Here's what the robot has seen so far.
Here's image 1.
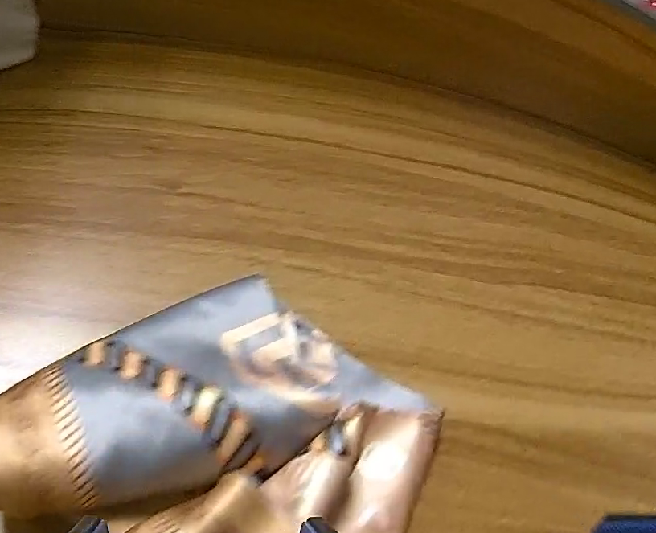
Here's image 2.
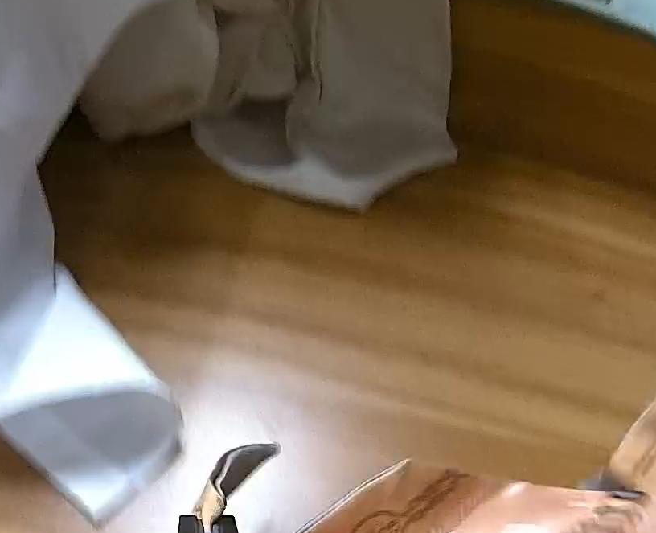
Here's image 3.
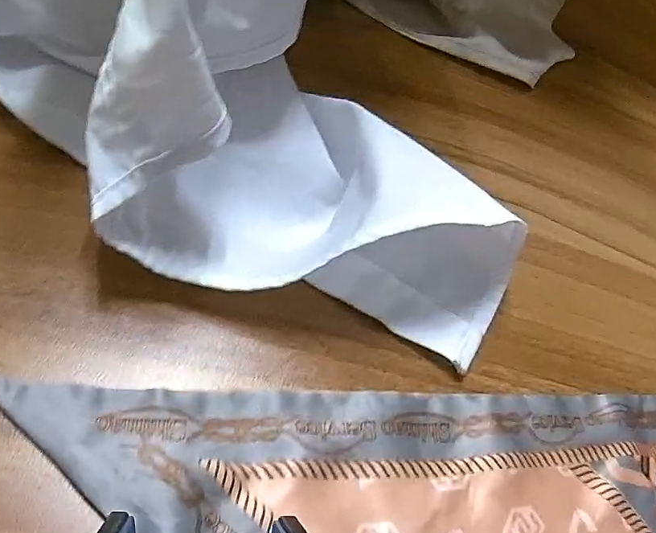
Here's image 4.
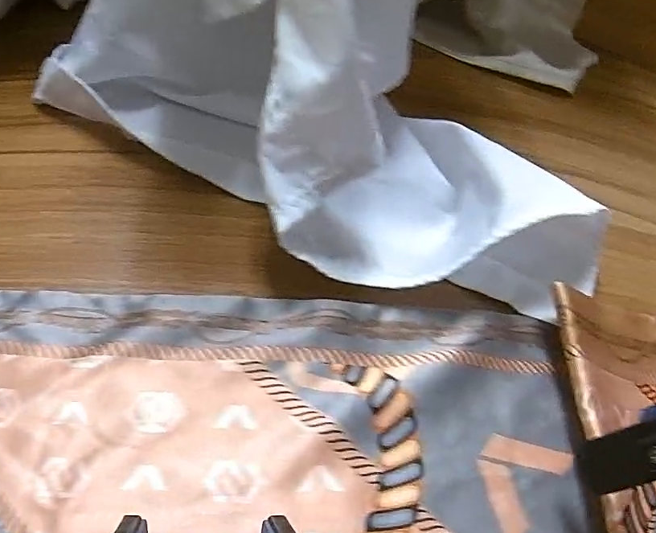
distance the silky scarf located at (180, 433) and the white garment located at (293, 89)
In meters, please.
0.12
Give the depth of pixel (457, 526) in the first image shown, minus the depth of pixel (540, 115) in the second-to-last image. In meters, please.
-0.14
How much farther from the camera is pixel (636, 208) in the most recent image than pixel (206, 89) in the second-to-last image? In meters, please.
0.16
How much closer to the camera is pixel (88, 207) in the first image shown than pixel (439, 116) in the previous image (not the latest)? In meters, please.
0.05
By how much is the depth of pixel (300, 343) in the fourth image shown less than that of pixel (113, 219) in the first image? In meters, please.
0.05
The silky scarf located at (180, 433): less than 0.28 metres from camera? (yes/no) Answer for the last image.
Yes.
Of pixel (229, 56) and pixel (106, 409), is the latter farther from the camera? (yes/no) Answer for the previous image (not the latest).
No.
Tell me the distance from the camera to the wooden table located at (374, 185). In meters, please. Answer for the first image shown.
0.33
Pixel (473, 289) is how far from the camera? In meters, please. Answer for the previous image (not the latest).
0.23
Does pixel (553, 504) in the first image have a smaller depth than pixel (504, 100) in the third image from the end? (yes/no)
Yes.
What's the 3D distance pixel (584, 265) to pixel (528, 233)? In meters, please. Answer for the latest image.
0.05
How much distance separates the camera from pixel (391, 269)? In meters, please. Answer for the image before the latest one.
0.21
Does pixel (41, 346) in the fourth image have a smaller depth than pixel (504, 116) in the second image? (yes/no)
Yes.
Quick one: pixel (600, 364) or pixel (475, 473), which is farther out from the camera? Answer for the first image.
pixel (600, 364)
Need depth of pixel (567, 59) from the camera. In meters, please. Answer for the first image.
0.42
